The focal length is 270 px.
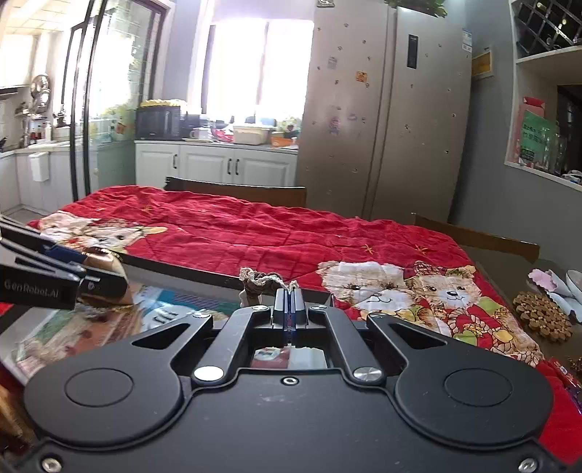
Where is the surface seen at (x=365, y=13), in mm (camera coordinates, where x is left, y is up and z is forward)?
(-400, 1145, 1058)

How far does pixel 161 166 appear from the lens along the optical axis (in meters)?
1.910

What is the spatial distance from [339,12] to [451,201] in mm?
1219

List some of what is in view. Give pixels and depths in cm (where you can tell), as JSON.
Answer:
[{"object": "brown beaded mat", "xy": [542, 314]}, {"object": "shallow black-rimmed box", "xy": [204, 275], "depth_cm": 29.2}]

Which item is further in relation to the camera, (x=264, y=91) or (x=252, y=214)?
(x=264, y=91)

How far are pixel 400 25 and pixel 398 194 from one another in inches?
37.61

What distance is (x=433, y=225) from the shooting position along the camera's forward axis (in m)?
0.675

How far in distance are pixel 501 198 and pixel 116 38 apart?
8.997 feet

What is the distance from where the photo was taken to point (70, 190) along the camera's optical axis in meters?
1.865

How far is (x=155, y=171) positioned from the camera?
76.09 inches

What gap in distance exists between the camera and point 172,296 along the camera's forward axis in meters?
0.287

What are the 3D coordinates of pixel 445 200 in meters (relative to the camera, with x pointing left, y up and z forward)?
(-0.877, 0.162, 1.340)

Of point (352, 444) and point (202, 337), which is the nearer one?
point (352, 444)

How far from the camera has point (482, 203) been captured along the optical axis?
1111mm

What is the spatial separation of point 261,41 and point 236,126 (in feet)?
2.860

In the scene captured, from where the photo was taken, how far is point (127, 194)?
2.028ft

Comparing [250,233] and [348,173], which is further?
[348,173]

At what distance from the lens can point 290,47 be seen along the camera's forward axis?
187.3 centimetres
